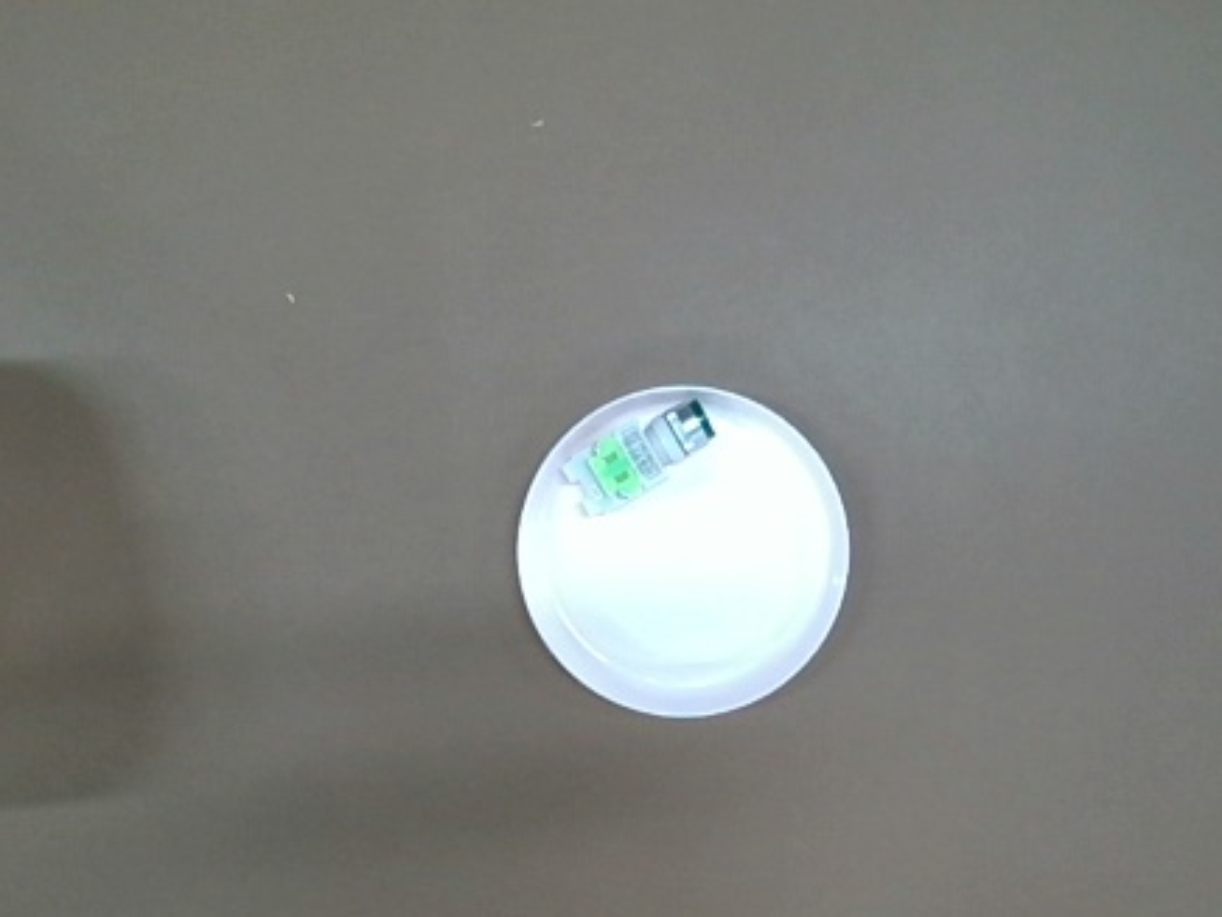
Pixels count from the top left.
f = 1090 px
the small green-and-silver component estimated length - 7.8 centimetres
grip width for the small green-and-silver component - 3.6 centimetres
distance from camera to the small green-and-silver component - 58.5 centimetres
